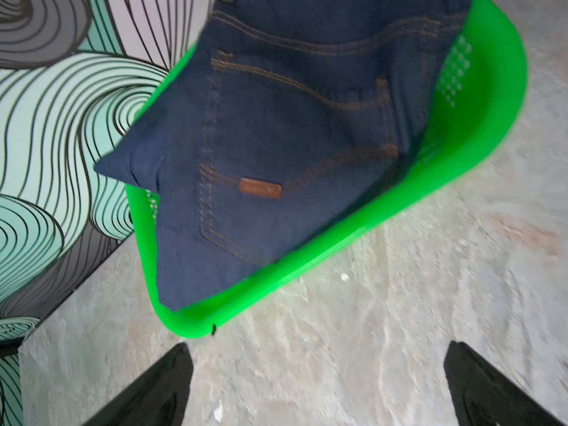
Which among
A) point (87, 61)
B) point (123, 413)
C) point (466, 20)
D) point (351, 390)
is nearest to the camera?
point (123, 413)

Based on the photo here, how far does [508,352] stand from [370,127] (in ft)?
0.698

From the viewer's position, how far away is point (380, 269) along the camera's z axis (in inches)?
10.24

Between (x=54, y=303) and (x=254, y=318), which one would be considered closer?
(x=254, y=318)

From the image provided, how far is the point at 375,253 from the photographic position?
0.265 metres

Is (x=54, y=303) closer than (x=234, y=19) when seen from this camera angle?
No

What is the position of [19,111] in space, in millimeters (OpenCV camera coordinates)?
(-272, -99, 309)

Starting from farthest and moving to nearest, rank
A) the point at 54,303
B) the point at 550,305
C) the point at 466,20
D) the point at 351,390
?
1. the point at 54,303
2. the point at 351,390
3. the point at 550,305
4. the point at 466,20

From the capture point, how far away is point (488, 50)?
0.488 ft

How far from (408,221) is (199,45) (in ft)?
0.767

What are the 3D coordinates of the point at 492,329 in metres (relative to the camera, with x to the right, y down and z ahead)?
(0.182, 0.095, 0.203)

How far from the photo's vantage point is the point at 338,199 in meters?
0.196

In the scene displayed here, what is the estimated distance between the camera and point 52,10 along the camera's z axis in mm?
249

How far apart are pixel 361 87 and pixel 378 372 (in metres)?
0.256

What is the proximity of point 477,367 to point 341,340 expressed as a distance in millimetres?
225

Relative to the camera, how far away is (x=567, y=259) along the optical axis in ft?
0.589

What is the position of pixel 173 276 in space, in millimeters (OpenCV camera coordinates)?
(-85, 46, 217)

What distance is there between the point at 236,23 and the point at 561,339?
1.159 ft

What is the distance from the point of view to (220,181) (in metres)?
0.194

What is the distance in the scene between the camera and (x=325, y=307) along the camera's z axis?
290 millimetres

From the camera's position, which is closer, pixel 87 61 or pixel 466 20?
pixel 466 20

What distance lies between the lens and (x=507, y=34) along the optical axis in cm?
14.2

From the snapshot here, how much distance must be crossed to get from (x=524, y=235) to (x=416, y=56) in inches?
6.62
